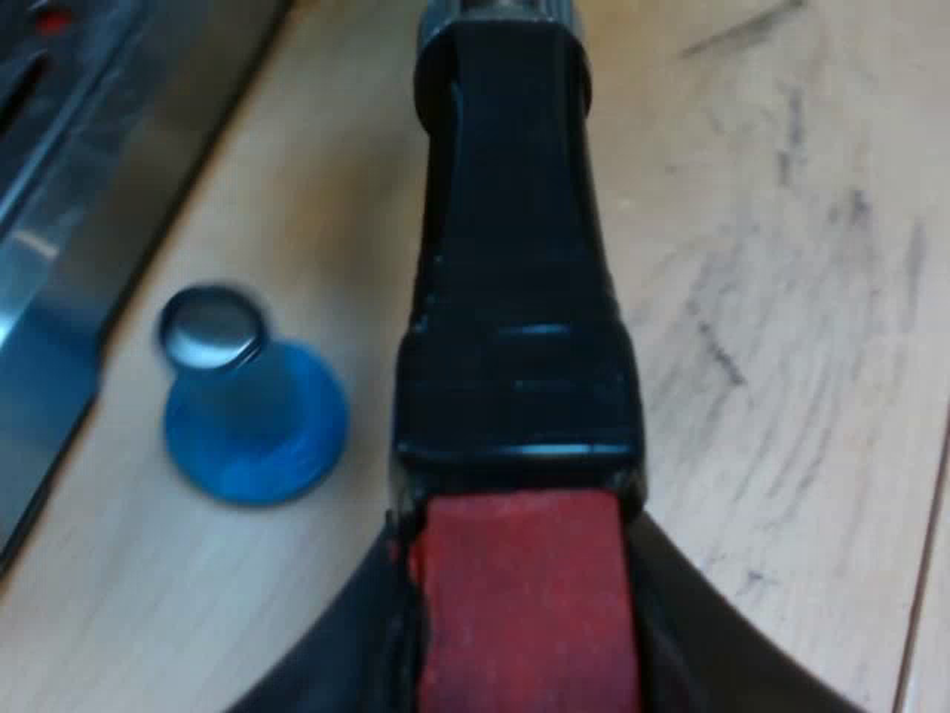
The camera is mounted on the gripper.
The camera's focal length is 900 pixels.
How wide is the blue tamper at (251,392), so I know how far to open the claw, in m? That'd be about 0.048 m.
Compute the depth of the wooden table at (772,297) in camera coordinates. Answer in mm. Roughly 294 mm from the viewpoint.
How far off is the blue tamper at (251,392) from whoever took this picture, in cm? Looks like 21.2 cm.
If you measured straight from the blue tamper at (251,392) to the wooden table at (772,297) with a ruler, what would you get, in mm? The distance is about 172 mm.
